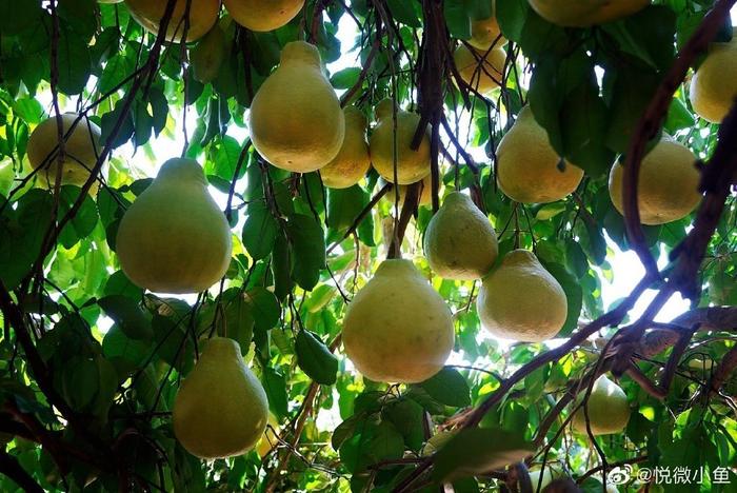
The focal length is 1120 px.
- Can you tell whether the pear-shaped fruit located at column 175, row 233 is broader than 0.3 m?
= no
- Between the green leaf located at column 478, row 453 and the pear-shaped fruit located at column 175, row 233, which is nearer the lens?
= green leaf
